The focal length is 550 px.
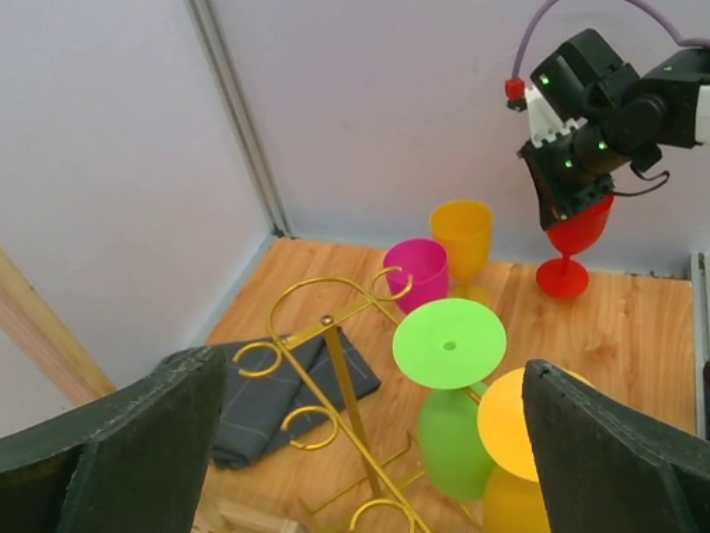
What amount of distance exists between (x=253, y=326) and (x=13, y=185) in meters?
0.397

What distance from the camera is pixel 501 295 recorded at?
84.0 centimetres

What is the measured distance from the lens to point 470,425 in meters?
0.394

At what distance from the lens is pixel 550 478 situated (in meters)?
0.121

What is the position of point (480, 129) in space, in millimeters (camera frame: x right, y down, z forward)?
(187, -202, 819)

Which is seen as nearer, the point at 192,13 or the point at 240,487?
the point at 240,487

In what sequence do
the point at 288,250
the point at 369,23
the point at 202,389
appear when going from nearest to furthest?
the point at 202,389
the point at 369,23
the point at 288,250

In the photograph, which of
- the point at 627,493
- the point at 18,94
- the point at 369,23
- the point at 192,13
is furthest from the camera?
the point at 192,13

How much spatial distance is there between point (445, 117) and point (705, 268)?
1.475 feet

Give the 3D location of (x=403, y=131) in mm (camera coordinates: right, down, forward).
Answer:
(77, -211, 871)

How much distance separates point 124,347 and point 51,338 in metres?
0.417

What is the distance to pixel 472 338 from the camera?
361mm

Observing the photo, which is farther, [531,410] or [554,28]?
[554,28]

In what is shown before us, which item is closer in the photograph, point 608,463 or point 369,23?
point 608,463

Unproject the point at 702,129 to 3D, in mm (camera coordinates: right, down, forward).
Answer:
(279, -110, 433)

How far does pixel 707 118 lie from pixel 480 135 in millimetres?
419

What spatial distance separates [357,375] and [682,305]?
472 mm

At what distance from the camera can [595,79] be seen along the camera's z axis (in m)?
0.497

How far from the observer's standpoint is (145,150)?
792mm

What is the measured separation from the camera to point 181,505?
0.118m

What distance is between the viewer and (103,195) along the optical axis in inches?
28.88

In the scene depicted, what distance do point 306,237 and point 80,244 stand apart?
1.574 ft

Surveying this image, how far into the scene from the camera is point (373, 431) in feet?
2.312
